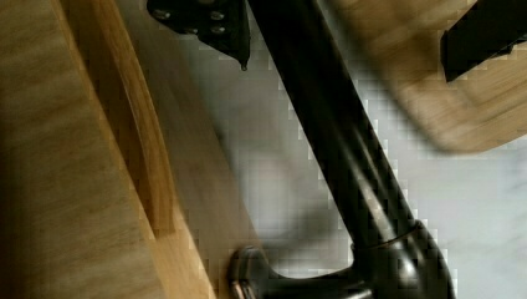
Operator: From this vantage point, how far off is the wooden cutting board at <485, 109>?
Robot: Approximately 19.5 cm.
